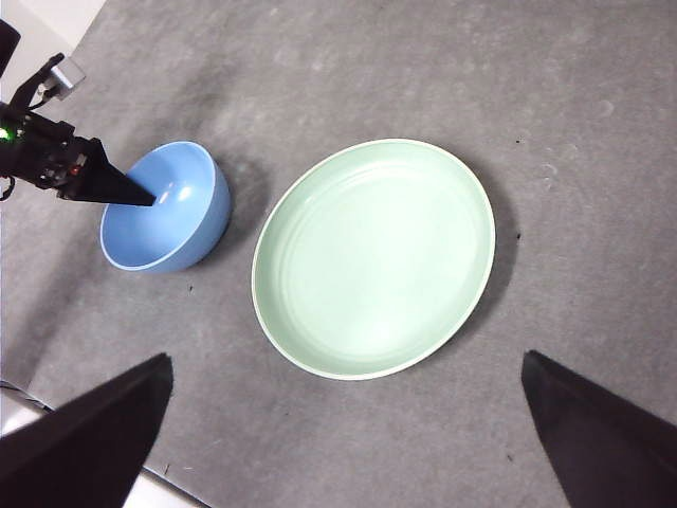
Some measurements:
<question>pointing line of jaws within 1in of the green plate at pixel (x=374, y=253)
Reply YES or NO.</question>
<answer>NO.</answer>
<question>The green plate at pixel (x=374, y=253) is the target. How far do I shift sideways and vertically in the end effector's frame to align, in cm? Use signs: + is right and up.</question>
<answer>[2.2, -6.8]</answer>
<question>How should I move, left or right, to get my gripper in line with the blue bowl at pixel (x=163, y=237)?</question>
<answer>left</answer>
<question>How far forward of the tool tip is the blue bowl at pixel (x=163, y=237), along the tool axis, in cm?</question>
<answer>36.7</answer>
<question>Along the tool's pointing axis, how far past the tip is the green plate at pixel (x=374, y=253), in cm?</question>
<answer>25.4</answer>
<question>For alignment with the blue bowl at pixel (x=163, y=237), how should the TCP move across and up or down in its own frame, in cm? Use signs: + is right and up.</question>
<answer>[-19.1, -9.4]</answer>
